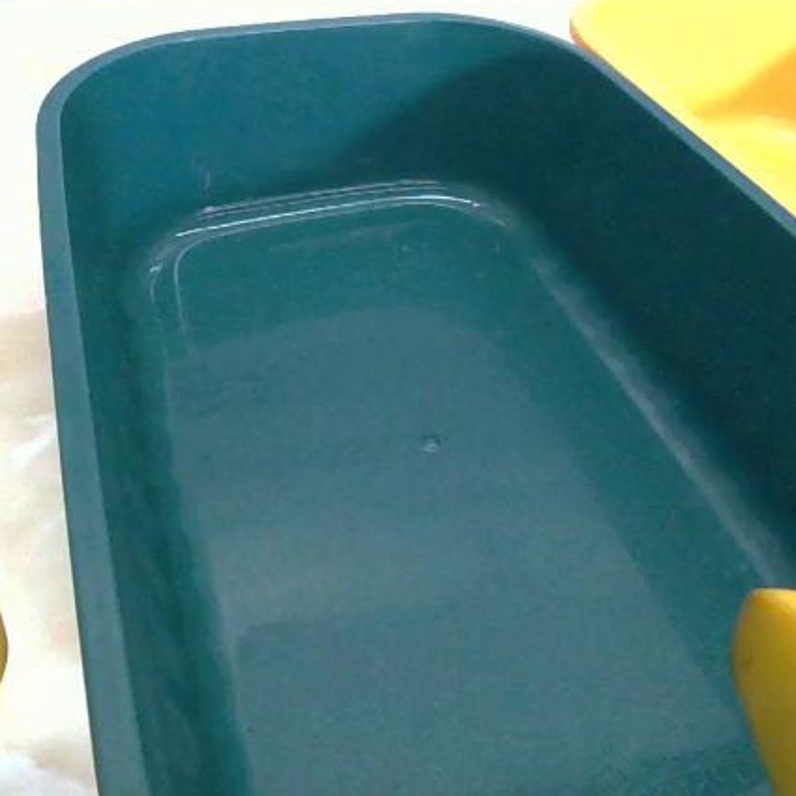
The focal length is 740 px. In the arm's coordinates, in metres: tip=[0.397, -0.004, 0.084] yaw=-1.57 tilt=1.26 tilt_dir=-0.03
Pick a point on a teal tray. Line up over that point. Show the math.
Teal tray: at (459, 386)
Going straight down, the gripper lands at: (337, 784)
Gap right in the picture ≈ 0.032 m
Gap up in the picture ≈ 0.104 m
Picture right, in the arm's axes = (cos(yaw), sin(yaw)) = (cos(-1.57), sin(-1.57)) = (0.001, -1.000)
Picture up, in the arm's axes = (-sin(yaw), cos(yaw)) = (1.000, 0.001)
Move = gap right · picture right + gap up · picture up = 0.032 · (0.001, -1.000) + 0.104 · (1.000, 0.001) = (0.104, -0.032) m
Target = tip + move = (0.397, -0.004) + (0.104, -0.032) = (0.501, -0.036) m
Length of the move = √(0.104² + (-0.032)²) = 0.109 m
Lined up to begin with (within 0.02 m)? 0.109 ≥ 0.02, so no
